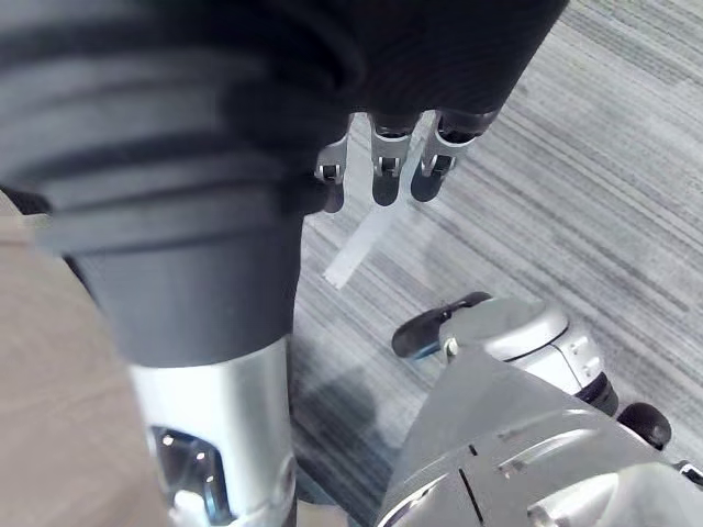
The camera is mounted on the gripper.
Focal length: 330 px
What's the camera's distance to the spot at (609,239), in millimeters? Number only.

529

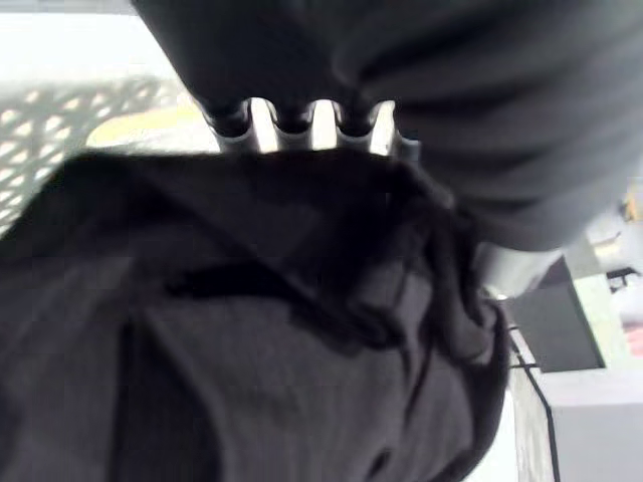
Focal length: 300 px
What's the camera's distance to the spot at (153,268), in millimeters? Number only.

73

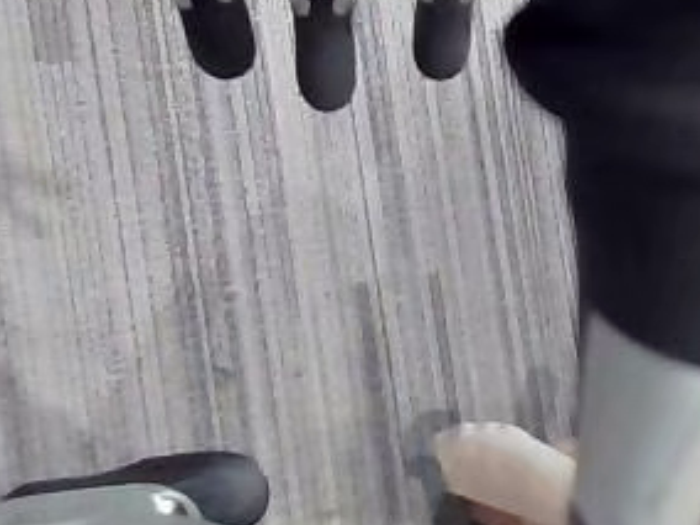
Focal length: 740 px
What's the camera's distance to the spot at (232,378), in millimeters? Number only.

611

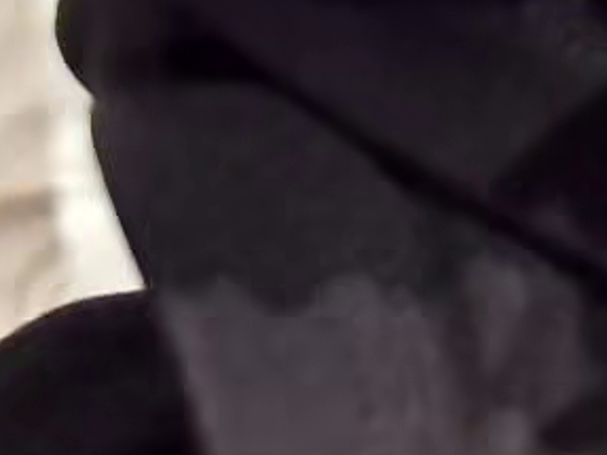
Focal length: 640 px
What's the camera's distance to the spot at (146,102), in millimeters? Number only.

61

